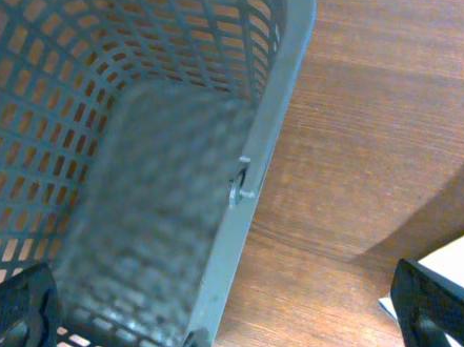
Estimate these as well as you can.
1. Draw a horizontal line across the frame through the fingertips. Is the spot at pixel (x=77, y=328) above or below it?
In the frame, the spot at pixel (x=77, y=328) is below the fingertips.
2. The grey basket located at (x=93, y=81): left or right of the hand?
Left.
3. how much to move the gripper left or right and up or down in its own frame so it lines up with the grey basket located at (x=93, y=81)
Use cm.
Go 17.8cm to the left and 3.5cm down.
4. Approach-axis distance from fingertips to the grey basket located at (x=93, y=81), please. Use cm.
38.5cm or so.
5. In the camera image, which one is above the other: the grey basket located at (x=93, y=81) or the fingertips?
The grey basket located at (x=93, y=81) appears above the fingertips in the camera image.
